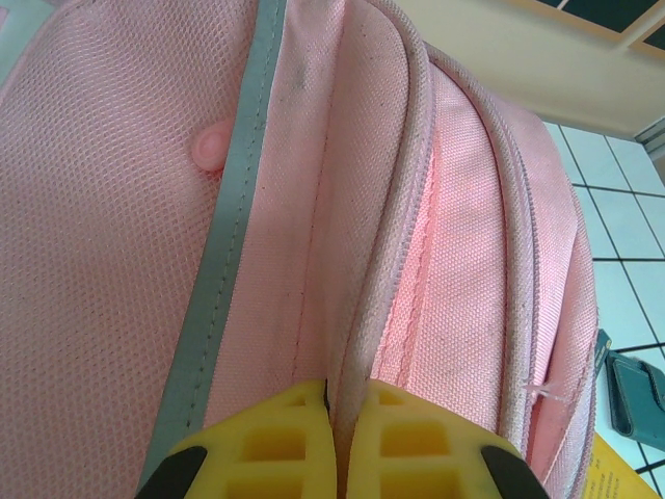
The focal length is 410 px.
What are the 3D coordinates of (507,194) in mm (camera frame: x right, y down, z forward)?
(52, -17, 120)

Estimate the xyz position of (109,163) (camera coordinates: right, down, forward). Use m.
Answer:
(-0.064, -0.025, 0.117)

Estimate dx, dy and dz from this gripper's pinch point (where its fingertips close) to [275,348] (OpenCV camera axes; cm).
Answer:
(-1.5, -1.0, 1.0)

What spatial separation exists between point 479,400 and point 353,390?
44 mm

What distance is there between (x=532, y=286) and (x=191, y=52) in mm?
122

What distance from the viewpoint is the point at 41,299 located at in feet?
0.35

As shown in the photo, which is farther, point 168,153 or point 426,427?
point 168,153

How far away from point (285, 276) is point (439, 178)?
50 mm

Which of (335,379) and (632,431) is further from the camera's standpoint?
(632,431)

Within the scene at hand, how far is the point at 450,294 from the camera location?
109 mm

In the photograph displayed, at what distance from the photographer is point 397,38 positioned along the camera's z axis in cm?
10.6

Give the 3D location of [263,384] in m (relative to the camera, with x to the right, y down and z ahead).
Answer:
(-0.017, 0.033, 0.101)

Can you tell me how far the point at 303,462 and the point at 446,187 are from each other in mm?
81

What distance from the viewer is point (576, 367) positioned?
125 millimetres

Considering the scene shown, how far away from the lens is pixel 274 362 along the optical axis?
103 millimetres

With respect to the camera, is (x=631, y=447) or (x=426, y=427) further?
(x=631, y=447)

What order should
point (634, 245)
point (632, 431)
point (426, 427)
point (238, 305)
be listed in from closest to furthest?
point (426, 427)
point (238, 305)
point (632, 431)
point (634, 245)

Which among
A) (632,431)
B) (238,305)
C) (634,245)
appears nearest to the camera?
(238,305)

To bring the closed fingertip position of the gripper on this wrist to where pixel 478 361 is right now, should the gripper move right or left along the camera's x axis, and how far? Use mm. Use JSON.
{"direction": "right", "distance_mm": 37}

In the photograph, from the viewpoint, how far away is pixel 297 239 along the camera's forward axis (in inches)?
4.40

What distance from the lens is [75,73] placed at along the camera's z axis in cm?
12.2

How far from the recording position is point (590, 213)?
1.620 feet

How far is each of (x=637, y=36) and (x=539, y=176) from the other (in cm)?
49.0

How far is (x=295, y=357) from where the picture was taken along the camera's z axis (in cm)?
10.1

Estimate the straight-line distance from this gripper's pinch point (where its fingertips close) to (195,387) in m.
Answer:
0.04

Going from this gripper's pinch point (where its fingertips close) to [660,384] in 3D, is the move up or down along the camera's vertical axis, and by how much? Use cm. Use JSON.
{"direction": "down", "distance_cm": 9.3}

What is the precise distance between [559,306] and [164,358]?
0.12 metres
